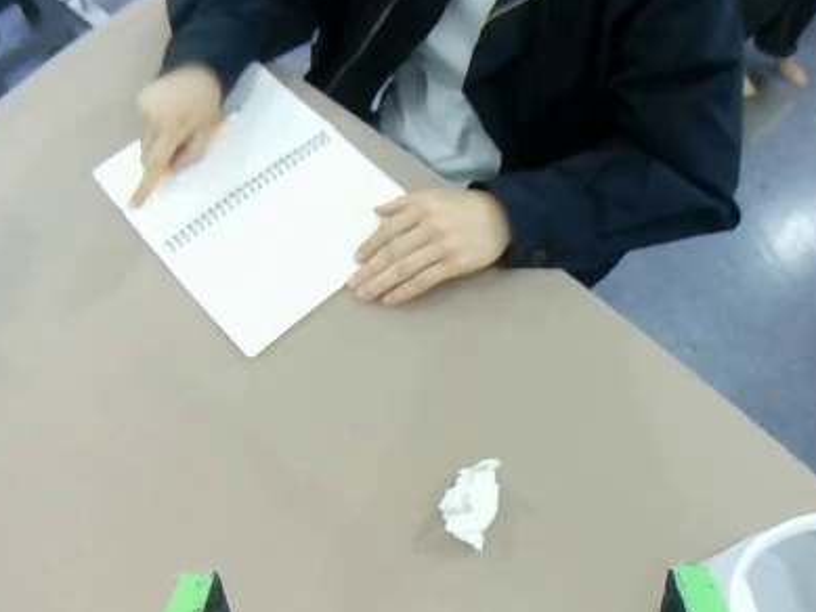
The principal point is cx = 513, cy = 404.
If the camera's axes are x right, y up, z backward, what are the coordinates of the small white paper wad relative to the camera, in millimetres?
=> (-35, -73, -583)
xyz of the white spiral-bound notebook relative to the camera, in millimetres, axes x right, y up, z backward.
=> (-233, 167, -659)
